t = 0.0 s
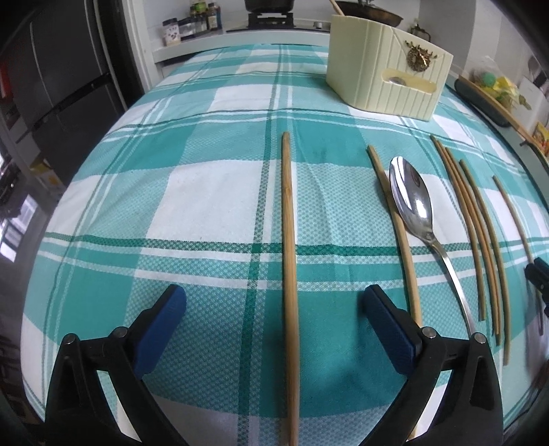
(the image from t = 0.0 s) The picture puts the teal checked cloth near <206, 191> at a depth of 5.9 inches.
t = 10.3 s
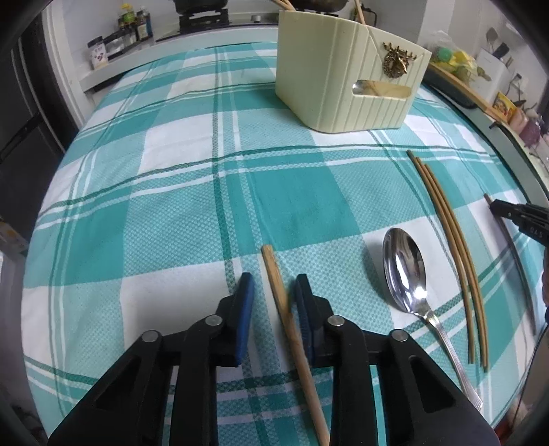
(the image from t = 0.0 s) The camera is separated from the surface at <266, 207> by 5.5 inches.
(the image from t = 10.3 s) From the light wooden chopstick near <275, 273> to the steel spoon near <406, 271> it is 3.2 inches.
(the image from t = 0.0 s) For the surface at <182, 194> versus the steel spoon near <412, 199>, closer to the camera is the steel spoon near <412, 199>.
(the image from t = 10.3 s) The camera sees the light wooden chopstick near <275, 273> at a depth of 4.9 inches.
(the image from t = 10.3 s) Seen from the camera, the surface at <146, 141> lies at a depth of 7.5 inches.
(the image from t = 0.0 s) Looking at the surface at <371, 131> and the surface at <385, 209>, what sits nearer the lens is the surface at <385, 209>.
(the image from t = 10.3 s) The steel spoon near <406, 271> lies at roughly 4.2 inches from the camera.
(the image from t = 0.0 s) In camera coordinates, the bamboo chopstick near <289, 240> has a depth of 4.9 inches.
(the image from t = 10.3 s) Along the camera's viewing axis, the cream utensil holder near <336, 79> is 5.8 inches out.
